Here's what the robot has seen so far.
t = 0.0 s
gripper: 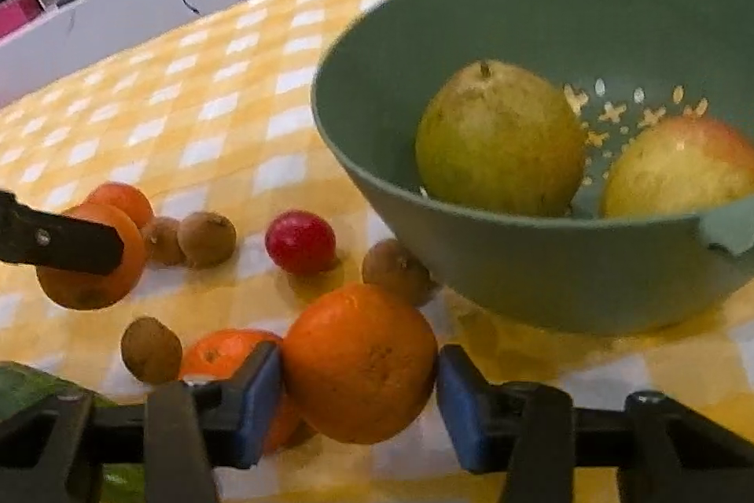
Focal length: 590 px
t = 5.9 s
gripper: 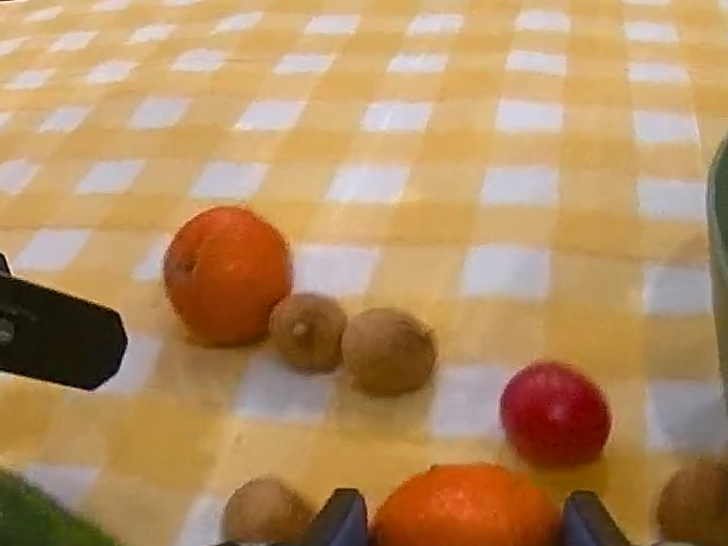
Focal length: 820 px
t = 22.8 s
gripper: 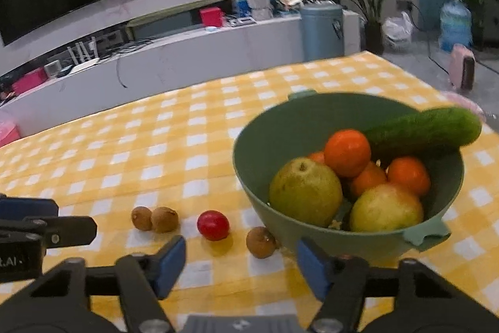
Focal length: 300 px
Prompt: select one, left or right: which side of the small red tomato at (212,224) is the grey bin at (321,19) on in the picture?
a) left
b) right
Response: b

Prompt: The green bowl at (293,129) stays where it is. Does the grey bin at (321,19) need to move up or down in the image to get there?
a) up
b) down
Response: b

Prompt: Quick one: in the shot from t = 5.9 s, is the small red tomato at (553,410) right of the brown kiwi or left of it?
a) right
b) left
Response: a

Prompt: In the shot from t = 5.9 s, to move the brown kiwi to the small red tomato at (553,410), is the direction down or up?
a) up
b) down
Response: b

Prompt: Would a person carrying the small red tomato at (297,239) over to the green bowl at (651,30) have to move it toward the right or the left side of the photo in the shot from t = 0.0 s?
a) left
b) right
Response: b

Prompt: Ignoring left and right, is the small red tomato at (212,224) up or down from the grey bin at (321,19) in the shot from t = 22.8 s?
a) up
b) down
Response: b

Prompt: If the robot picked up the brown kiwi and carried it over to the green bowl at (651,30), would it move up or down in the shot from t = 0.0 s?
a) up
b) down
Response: a

